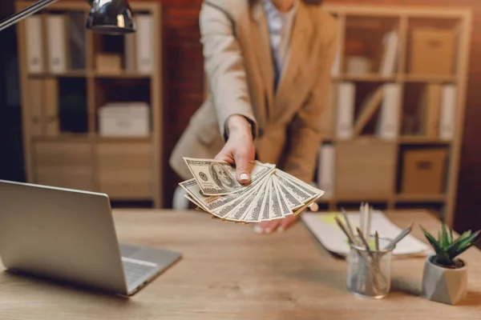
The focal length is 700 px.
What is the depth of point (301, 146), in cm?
157.1
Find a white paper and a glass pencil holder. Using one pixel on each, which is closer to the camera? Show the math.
White paper: pixel (377, 223), depth ≈ 138.8 cm
Glass pencil holder: pixel (369, 268), depth ≈ 114.0 cm
Comparison: 114.0 < 138.8
Closer: glass pencil holder
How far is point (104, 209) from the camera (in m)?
1.088
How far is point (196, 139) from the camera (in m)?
1.625
